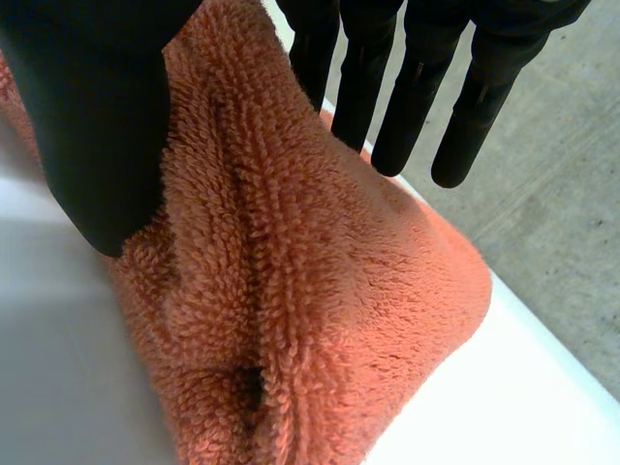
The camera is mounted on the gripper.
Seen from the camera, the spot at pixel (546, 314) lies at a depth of 55.7 centimeters.
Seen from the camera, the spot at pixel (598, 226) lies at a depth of 53.1 centimeters.
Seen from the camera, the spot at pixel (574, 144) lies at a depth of 55.6 centimeters.
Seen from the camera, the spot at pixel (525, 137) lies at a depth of 59.5 centimeters.
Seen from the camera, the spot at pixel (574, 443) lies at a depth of 25.3 centimeters.
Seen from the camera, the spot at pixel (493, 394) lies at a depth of 22.1 centimeters.
